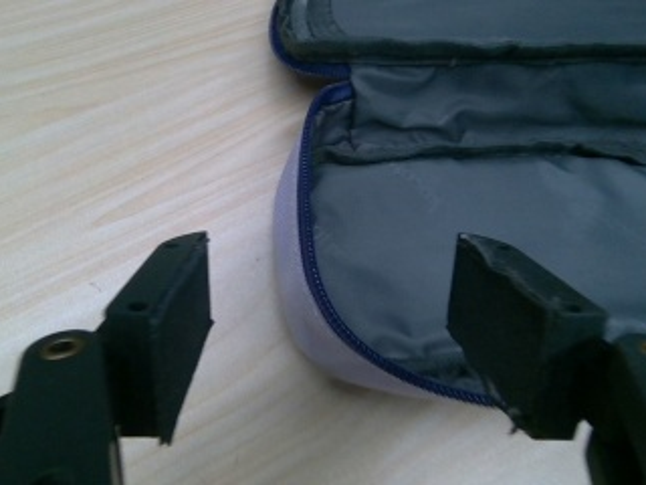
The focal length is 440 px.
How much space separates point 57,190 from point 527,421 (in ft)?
0.611

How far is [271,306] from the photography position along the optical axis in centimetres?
16.5

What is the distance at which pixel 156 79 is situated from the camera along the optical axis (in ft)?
0.684

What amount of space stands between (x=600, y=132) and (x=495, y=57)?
2.49 inches

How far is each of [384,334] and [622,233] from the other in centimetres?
11.4

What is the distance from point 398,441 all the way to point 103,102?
0.193 meters

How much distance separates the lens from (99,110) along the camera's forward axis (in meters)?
0.198

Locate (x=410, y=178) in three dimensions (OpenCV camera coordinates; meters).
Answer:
(0.038, -0.028, 0.195)

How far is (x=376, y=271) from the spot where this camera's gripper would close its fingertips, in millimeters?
62

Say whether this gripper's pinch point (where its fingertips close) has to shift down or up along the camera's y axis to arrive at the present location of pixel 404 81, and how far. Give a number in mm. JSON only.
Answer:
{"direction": "up", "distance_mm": 79}

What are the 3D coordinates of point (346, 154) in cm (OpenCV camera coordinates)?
(1.0, -3.9, 19.4)

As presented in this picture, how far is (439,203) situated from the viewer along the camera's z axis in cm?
19.1

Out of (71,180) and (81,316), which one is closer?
(81,316)

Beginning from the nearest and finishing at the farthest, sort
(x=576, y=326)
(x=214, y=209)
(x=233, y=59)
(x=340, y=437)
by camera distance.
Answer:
1. (x=576, y=326)
2. (x=340, y=437)
3. (x=214, y=209)
4. (x=233, y=59)

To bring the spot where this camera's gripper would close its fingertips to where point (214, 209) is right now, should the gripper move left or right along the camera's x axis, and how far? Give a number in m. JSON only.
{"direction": "left", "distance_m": 0.047}

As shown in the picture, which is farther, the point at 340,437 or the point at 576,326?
the point at 340,437

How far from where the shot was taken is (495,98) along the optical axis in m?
0.205

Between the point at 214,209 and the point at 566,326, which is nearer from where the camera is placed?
the point at 566,326

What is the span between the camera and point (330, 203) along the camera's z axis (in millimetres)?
185

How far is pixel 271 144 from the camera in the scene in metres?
0.197

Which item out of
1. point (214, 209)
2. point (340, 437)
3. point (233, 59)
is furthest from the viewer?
point (233, 59)

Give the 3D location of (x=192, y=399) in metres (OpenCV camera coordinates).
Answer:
(-0.045, 0.054, 0.148)

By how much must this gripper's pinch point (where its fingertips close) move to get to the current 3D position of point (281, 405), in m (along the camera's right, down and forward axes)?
(-0.017, 0.048, 0.036)

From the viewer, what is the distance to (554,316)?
7.2 centimetres

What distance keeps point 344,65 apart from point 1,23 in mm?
183

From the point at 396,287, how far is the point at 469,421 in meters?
0.052

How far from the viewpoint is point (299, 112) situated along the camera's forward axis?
0.680 feet
